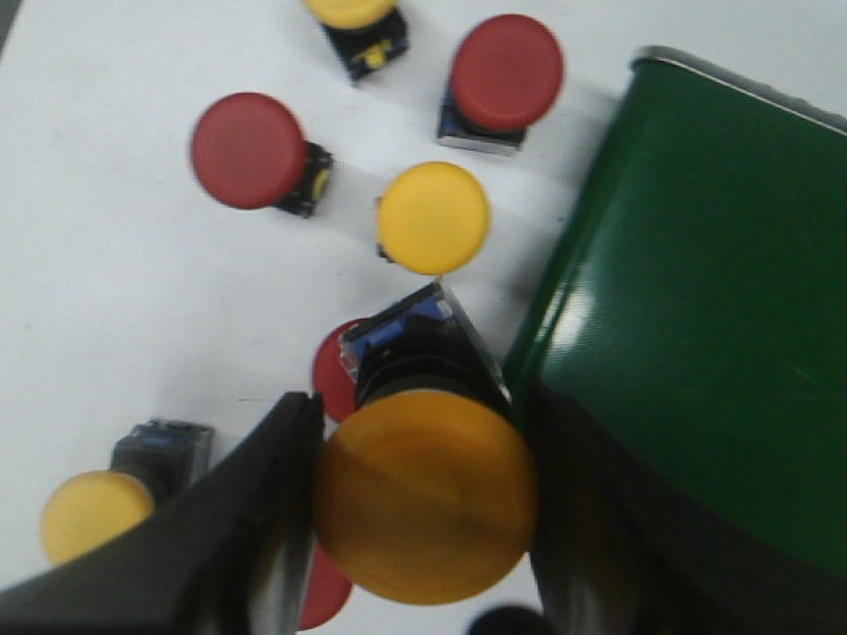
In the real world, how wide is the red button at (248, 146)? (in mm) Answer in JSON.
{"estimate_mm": 37}
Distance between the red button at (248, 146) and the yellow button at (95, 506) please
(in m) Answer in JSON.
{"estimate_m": 0.130}
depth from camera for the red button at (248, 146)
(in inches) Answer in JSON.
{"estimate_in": 8.4}
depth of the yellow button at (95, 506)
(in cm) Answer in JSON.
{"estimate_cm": 21.8}
